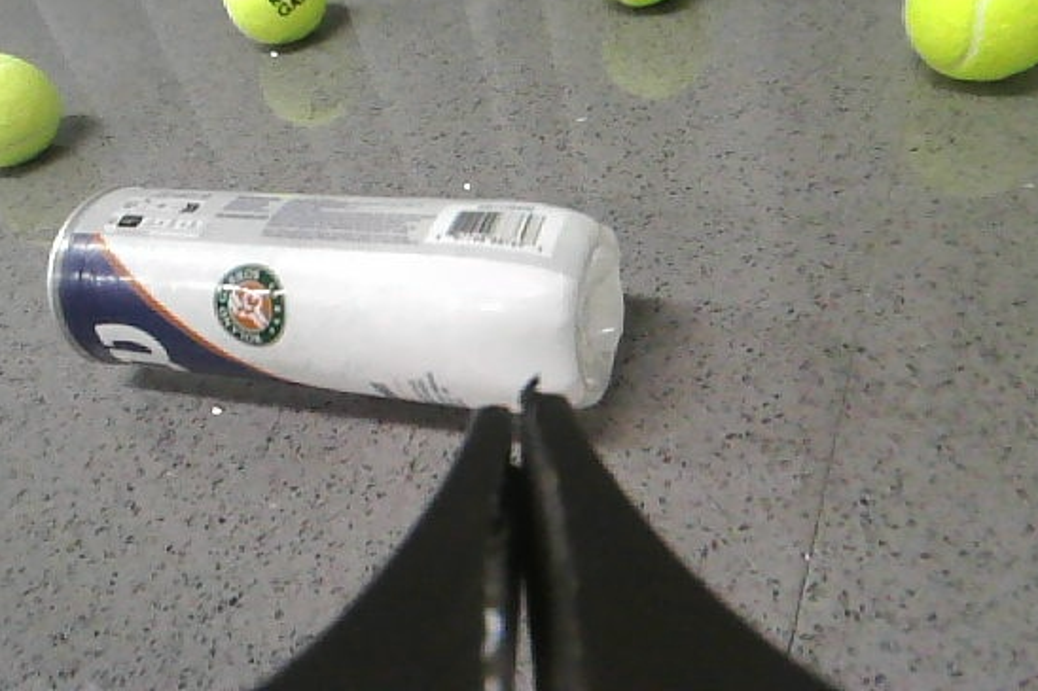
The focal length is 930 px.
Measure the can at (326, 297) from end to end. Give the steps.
True size ≈ 21.4 cm
Opposite edges: (47, 287), (623, 308)
Size in pixels = √((623 − 47)² + (308 − 287)²) = 576 px
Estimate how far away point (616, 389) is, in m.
0.337
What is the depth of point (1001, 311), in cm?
33.0
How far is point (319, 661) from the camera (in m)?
0.065
